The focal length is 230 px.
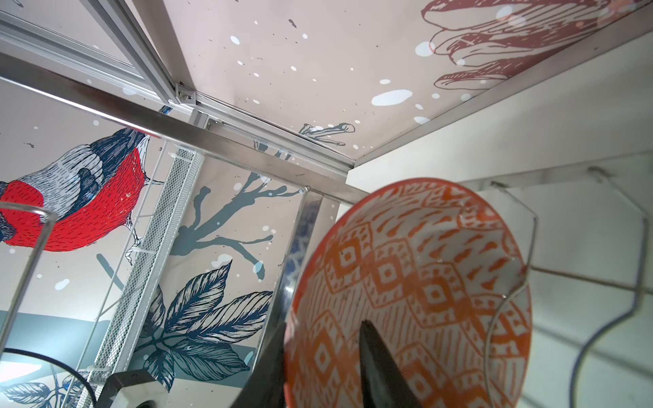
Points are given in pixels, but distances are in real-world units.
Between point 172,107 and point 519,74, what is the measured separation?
59.9 cm

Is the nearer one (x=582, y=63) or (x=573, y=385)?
(x=573, y=385)

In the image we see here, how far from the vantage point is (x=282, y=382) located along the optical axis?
75 mm

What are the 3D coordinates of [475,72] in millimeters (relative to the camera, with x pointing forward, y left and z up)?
(246, -161, 129)

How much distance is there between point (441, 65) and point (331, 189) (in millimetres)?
208

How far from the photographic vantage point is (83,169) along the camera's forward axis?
1.515ft

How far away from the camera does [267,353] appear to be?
0.074 m

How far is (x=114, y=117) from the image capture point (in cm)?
12.4

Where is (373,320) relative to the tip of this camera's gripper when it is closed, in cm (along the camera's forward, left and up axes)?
(2.2, -2.5, -0.6)

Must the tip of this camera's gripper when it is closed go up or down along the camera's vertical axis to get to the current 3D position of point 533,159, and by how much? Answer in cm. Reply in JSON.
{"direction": "up", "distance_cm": 7.9}

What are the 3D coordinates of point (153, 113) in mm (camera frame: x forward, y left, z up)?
(128, 96, 46)

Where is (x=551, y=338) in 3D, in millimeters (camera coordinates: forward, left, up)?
(132, -130, -74)

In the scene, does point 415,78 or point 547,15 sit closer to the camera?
point 547,15

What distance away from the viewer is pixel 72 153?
0.458 metres

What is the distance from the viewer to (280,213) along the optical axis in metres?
0.569

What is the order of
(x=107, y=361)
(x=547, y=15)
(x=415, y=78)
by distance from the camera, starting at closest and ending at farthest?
(x=547, y=15) < (x=415, y=78) < (x=107, y=361)

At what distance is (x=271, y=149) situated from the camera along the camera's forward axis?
0.567m

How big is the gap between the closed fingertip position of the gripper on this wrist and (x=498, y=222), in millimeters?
98

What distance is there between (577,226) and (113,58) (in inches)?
27.78

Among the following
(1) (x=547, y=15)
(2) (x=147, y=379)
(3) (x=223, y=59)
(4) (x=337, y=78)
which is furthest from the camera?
(3) (x=223, y=59)

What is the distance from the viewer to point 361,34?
0.253m

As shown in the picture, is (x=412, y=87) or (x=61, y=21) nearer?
(x=412, y=87)

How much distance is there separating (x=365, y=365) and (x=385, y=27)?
27.7 centimetres

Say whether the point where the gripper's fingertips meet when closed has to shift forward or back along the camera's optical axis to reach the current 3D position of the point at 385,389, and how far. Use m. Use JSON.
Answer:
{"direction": "back", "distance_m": 0.034}

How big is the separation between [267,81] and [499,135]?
34.3 centimetres

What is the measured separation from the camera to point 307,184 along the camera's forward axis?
149 mm

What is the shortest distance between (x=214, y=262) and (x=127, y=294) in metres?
0.156
